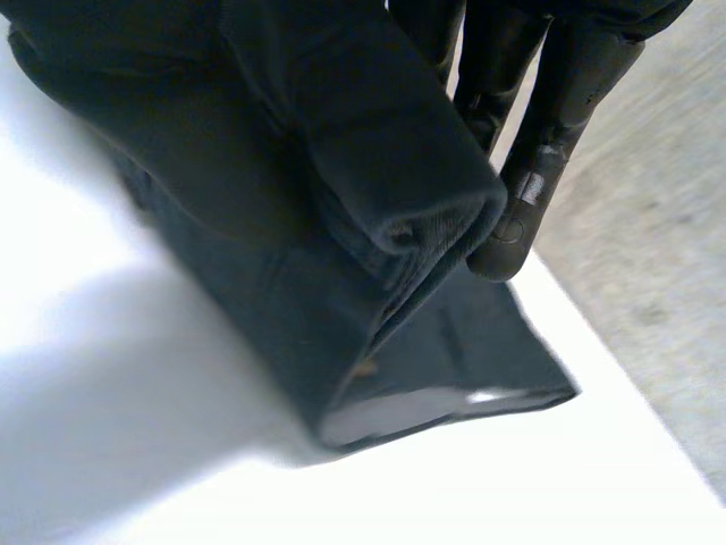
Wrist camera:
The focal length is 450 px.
(1) For my depth test, please say which of pixel (541, 227) and pixel (610, 396) is the farther object.
A: pixel (610, 396)
B: pixel (541, 227)
Solution: B: pixel (541, 227)
(2) Along the viewing direction, how far away is pixel (650, 277)?
A: 11.7 inches
B: 41.2 inches
C: 6.3 inches
D: 22.0 inches
Solution: D: 22.0 inches
(3) What's the camera depth reading for pixel (629, 170)?
A: 22.4 inches
B: 49.2 inches
Solution: A: 22.4 inches
(4) what is distance of pixel (567, 315) to the camera
A: 14.9 inches
B: 22.1 inches
C: 10.0 inches
D: 32.8 inches
Solution: B: 22.1 inches
(5) How far does pixel (712, 316) lie from the point of view of this shot?
A: 73.8 inches
B: 10.9 inches
C: 39.0 inches
D: 20.6 inches
Solution: D: 20.6 inches
(6) What's the depth of pixel (722, 103) in this frame?
A: 11.7 inches
B: 20.1 inches
C: 34.7 inches
D: 59.8 inches
Solution: B: 20.1 inches
(7) I'd like to know the distance between pixel (610, 396) and pixel (722, 103).
A: 10.1 inches
B: 19.9 inches
C: 14.2 inches
D: 7.2 inches
Solution: C: 14.2 inches
(8) Pixel (567, 315) and pixel (712, 316): distance?
A: 0.8 inches
B: 3.2 inches
C: 1.6 inches
D: 6.3 inches
Solution: D: 6.3 inches
